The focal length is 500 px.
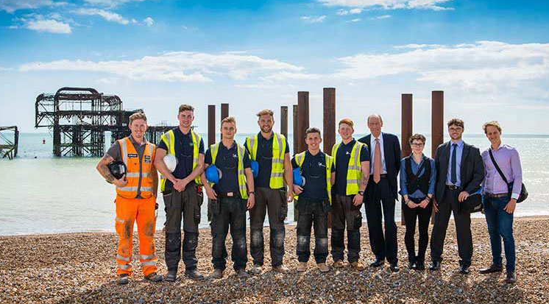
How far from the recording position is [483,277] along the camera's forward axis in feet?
20.7

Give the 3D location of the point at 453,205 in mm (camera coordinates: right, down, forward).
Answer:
(2295, 688, 6412)

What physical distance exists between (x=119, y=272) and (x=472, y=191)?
14.9 ft

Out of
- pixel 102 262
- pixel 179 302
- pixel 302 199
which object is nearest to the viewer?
pixel 179 302

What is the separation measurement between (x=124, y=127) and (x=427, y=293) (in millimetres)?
47445

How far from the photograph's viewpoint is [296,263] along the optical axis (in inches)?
286

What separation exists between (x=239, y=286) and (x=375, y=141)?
2612 millimetres

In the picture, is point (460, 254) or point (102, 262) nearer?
point (460, 254)

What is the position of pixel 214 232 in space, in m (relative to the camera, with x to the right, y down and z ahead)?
(-0.76, 1.02, 6.37)

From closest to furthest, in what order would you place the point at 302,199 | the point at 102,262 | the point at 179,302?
the point at 179,302, the point at 302,199, the point at 102,262

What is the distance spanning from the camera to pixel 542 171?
42741 millimetres

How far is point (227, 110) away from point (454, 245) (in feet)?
21.4

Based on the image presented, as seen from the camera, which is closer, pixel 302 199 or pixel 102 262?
pixel 302 199

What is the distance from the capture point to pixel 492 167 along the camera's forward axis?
245 inches

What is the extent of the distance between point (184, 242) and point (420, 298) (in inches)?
116

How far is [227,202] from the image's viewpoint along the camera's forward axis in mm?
6287

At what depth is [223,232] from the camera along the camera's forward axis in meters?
6.37

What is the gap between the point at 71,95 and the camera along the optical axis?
50.1 metres

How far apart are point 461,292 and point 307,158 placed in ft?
7.93

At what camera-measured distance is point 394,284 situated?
603 centimetres

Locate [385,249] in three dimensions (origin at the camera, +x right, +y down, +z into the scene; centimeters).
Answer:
(154, 136, 695)

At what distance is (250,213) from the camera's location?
6.40 metres

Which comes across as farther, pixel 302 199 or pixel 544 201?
pixel 544 201
